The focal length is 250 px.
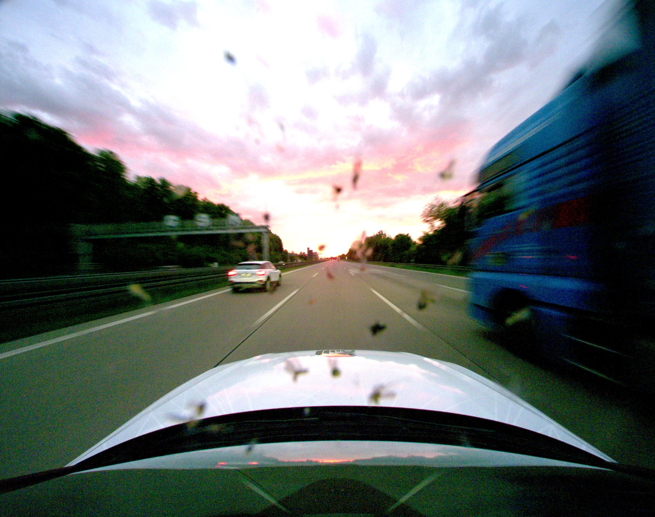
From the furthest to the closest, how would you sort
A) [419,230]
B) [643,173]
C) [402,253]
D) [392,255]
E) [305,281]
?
1. [392,255]
2. [402,253]
3. [419,230]
4. [305,281]
5. [643,173]

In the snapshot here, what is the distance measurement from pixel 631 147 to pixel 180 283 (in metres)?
13.3

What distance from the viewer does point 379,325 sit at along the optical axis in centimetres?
545

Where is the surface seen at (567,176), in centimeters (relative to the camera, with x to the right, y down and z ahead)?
(276, -93, 287)

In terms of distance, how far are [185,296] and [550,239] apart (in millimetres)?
11791

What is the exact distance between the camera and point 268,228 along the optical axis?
99.9ft

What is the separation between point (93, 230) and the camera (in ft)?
104

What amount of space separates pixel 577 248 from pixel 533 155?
4.59 feet

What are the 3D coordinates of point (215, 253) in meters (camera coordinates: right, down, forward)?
(-34.35, -0.98, 72.20)

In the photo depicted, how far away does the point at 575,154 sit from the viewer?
276cm

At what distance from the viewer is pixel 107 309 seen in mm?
7618

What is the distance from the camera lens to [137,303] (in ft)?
27.9

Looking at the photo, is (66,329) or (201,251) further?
(201,251)

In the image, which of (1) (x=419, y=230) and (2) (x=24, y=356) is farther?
(1) (x=419, y=230)

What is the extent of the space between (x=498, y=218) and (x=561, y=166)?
1038 millimetres

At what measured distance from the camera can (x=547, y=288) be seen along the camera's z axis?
3.14m

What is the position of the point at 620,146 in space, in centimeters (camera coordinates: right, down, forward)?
(275, -104, 234)

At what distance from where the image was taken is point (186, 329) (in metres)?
5.42

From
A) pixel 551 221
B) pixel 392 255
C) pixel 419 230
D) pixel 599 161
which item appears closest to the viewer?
pixel 599 161

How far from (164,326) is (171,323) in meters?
0.30

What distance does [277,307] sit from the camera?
7586 mm

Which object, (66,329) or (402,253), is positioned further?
(402,253)

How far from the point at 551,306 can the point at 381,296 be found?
255 inches
